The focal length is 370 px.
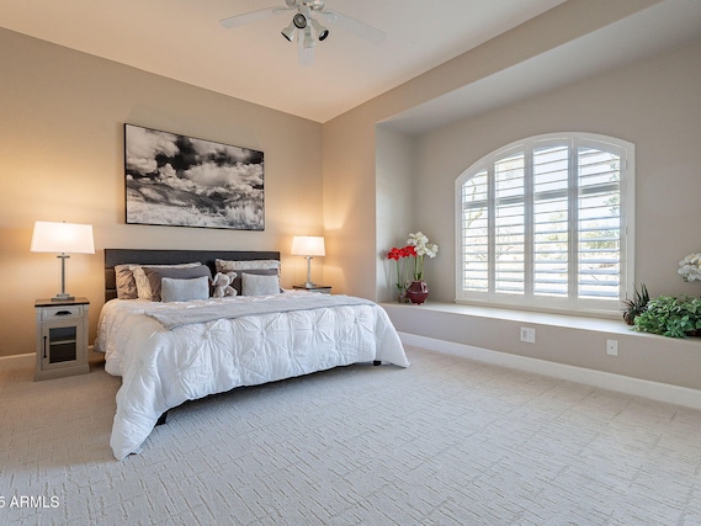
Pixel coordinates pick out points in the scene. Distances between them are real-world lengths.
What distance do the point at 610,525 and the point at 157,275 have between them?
377 centimetres

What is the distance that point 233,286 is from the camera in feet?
13.8

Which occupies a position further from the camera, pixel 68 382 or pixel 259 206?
pixel 259 206

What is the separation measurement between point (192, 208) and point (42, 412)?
249cm

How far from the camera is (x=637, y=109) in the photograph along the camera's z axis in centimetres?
320

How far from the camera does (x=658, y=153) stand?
3077 mm

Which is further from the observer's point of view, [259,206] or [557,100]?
[259,206]

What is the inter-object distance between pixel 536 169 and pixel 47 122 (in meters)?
4.90

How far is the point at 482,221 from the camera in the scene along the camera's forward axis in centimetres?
439

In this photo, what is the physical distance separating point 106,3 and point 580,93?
4277mm

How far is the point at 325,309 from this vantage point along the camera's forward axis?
312 centimetres

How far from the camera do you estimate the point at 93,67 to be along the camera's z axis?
3.87 metres

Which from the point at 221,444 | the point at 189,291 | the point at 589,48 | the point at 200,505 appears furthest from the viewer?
the point at 189,291

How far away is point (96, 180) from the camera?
3905 millimetres

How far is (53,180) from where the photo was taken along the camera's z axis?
3.69 meters

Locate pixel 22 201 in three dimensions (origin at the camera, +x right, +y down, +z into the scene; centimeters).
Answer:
(-303, -57, 356)

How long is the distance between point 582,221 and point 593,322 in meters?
0.97

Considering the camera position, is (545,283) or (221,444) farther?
(545,283)

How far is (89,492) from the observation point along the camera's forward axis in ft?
5.48

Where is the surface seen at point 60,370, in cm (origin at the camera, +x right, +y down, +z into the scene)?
(-249, 92, 330)

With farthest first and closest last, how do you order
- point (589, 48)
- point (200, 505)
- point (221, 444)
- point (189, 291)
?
point (189, 291), point (589, 48), point (221, 444), point (200, 505)

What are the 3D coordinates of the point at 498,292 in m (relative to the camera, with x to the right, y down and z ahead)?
(1.71, 0.34, 4.22)

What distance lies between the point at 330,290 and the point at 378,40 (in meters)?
3.26
